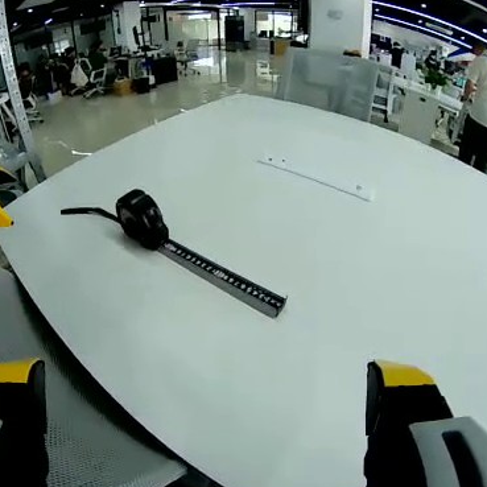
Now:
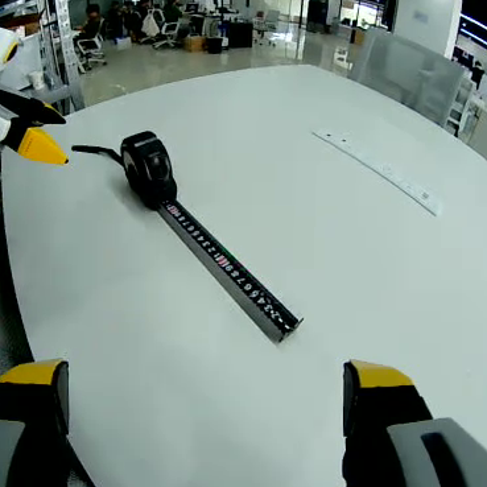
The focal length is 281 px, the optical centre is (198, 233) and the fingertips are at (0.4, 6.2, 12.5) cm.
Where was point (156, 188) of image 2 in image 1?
[154, 233]
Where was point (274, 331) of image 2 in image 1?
[271, 311]
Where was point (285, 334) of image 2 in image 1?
[279, 310]
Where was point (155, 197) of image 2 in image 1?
[154, 240]
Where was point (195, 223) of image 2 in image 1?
[190, 252]
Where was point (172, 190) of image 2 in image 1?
[165, 232]
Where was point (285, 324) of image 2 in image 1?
[277, 303]
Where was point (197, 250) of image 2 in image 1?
[198, 271]
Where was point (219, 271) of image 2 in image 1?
[221, 282]
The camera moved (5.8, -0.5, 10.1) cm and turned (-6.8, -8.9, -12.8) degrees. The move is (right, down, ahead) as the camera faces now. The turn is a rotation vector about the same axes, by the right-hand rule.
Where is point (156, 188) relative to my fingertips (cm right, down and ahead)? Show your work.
Match in image 1: (154, 233)
Lens distortion: small
With the camera's turn undone = (154, 233) rotated by (6.8, 8.9, 12.8) degrees = (202, 195)
Parallax in x = 202 − 156 = 46 px
Pixels from centre = 202 − 198 = 4 px
Depth = (focal length × move right − pixels from centre × move ahead) ÷ parallax = (281 × 5.8 − 4 × 10.1) ÷ 46 = (1629.8 − 40.4) ÷ 46 = 1589.4 ÷ 46 = 34.6 cm
Right of the camera ≈ -5.3 cm
Down from the camera ≈ -5.8 cm
From the fingertips = (right, down, depth) − fingertips = (-5.3, -5.8, 34.6) − (0.4, 6.2, 12.5) = (-5.7, -12.0, 22.1) cm
Between the fingers? no
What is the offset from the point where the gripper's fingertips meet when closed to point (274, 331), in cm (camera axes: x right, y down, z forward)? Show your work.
Match in image 1: (271, 311)
Lens distortion: small
With the camera's turn undone = (271, 311) rotated by (6.8, 8.9, 12.8) degrees = (300, 298)
Parallax in y = 298 − 331 = -33 px
Pixels from centre = 298 − 233 = 65 px
Depth = (focal length × move down − pixels from centre × move ahead) ÷ parallax = (281 × (-0.5) − 65 × 10.1) ÷ (-33) = (-140.5 − 656.5) ÷ (-33) = -797 ÷ (-33) = 24.2 cm
Right of the camera ≈ 7.0 cm
Down from the camera ≈ 9.0 cm
From the fingertips = (right, down, depth) − fingertips = (7.0, 9.0, 24.2) − (0.4, 6.2, 12.5) = (6.6, 2.8, 11.7) cm
Between the fingers? no
